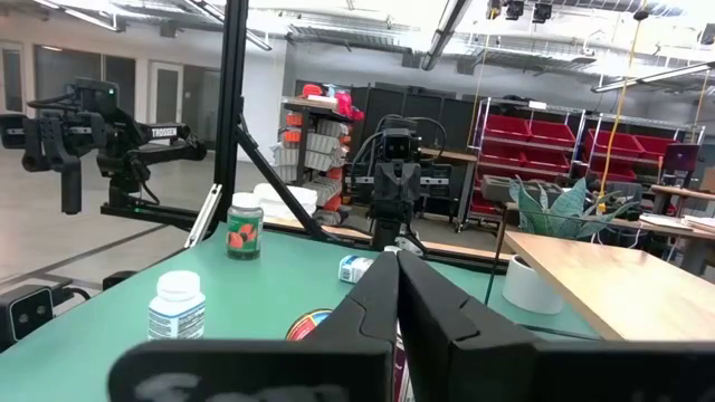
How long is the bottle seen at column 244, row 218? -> Roughly 11.8 centimetres
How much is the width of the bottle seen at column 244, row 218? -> Roughly 5.8 centimetres
